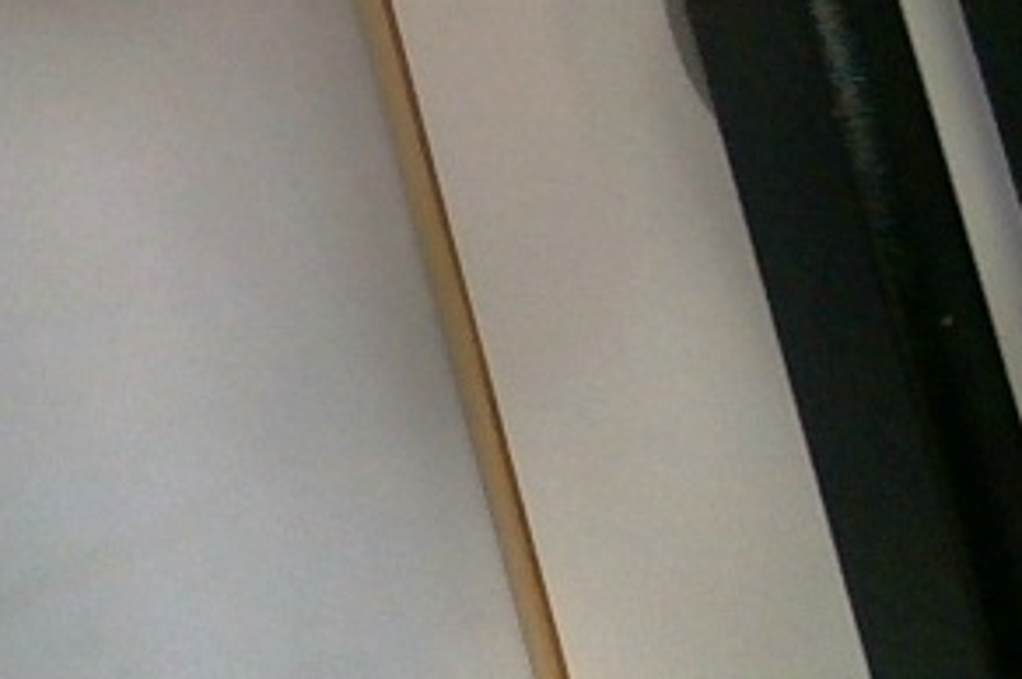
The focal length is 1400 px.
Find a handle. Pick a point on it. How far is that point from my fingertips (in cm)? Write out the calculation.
Where the fingertips would meet: pixel (461, 476), depth ≈ 10.0 cm
Handle: pixel (771, 187), depth ≈ 8.7 cm
Ahead = object depth - fingertip depth = 8.7 - 10.0 = -1.3 cm
Right of the fingertips ≈ 1.8 cm
Down from the fingertips ≈ -2.1 cm
Straight-line distance = √(ahead² + right² + down²) = √((-1.3)² + 1.8² + (-2.1)²) = 3.1 cm
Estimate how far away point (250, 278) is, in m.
0.232
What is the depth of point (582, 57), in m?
0.176
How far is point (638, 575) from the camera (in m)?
0.194
